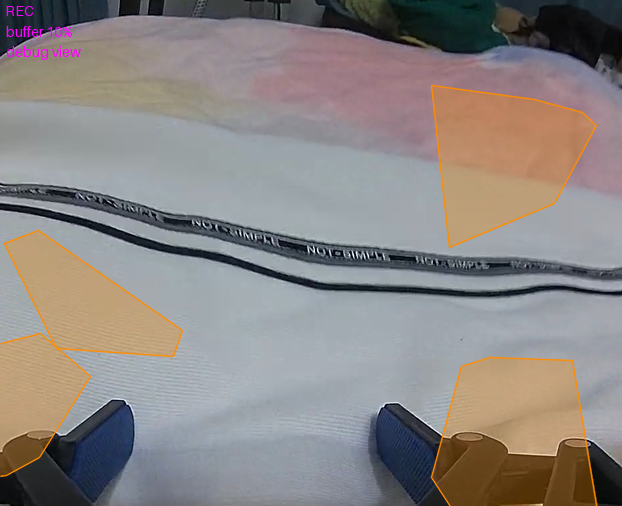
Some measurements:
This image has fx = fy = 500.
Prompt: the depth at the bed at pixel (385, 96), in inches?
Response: 18.7 in

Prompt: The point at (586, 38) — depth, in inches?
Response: 53.4 in

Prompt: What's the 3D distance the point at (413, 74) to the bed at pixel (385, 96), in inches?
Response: 3.3 in

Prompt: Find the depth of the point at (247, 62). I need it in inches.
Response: 18.6 in

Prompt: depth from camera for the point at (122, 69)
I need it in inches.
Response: 16.5 in

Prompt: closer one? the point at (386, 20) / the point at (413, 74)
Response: the point at (413, 74)

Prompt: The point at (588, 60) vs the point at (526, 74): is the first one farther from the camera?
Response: yes

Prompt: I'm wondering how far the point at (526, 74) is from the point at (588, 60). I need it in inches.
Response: 41.6 in

